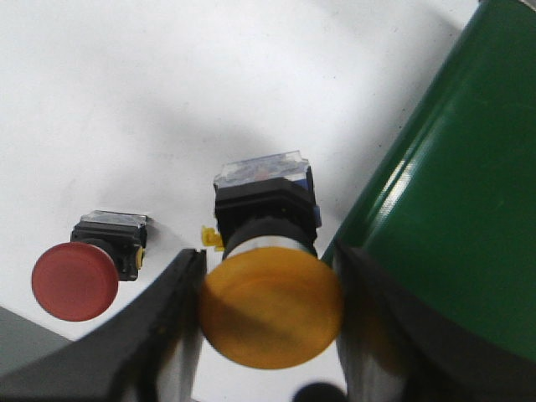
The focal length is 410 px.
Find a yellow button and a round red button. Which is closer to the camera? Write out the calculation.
Yellow button: pixel (270, 301), depth ~ 10.2 cm
Round red button: pixel (75, 278), depth ~ 18.8 cm
Comparison: 10.2 < 18.8
Closer to the camera: yellow button
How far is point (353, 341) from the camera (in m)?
0.106
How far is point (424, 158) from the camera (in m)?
0.195
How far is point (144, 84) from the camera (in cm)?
24.7
